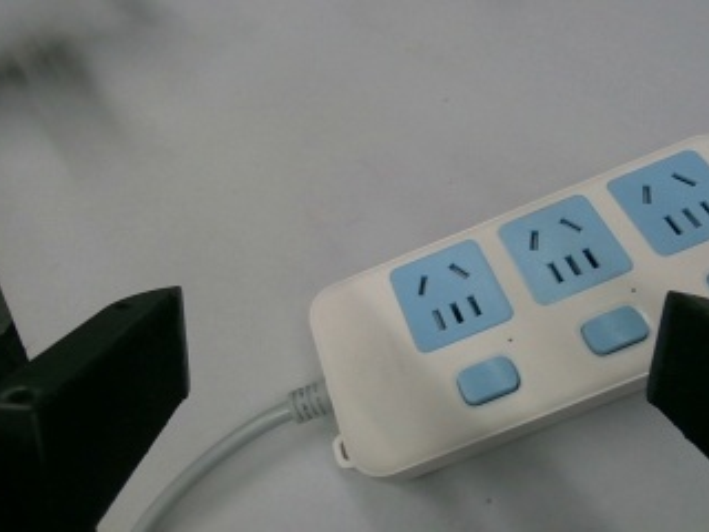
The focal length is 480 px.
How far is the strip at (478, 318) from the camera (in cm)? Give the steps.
Real span ≈ 7.0 cm
Endpoints: (445, 237), (524, 430)
Span in pixels = √((524 - 445)² + (430 - 237)²) = 209 px
Depth = focal length · real span / span in pixels = 480 · 7.0 / 209 = 16.1 cm
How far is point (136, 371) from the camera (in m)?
0.08
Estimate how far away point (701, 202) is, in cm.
16.0
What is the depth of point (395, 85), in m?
0.26
